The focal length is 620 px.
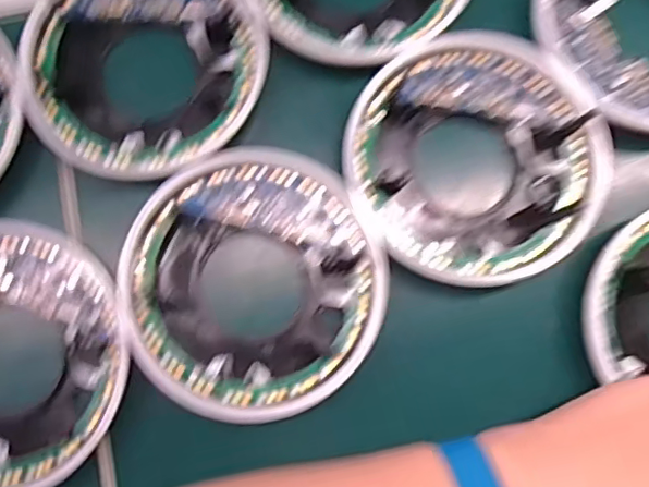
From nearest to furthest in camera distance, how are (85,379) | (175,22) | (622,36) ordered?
(85,379)
(175,22)
(622,36)

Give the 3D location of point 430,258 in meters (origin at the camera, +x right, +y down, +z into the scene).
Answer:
(0.055, 0.008, 0.339)

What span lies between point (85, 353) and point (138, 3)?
7.81 inches

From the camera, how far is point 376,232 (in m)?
0.333

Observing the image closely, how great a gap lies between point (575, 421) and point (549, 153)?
143 millimetres

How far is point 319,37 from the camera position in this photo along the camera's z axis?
34.8cm

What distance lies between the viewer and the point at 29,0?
339 millimetres

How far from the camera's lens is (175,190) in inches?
12.82

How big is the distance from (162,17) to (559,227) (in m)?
0.246

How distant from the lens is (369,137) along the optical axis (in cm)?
34.3

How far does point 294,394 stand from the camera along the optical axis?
1.045 ft

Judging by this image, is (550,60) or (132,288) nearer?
(132,288)

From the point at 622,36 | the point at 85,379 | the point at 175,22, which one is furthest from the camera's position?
the point at 622,36

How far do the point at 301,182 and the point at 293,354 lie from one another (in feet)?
0.301

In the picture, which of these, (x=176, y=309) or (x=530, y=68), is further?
(x=530, y=68)

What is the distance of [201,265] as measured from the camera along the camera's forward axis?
332mm

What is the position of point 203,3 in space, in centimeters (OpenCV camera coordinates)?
(-6.9, -13.7, 34.7)

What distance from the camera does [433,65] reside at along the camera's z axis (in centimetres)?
35.8

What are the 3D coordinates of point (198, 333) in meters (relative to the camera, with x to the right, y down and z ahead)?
(-0.066, 0.047, 0.322)

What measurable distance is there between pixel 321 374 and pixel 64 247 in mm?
148

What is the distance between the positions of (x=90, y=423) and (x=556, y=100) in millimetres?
302

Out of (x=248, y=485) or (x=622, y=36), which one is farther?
(x=622, y=36)

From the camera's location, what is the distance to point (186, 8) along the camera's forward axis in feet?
1.127
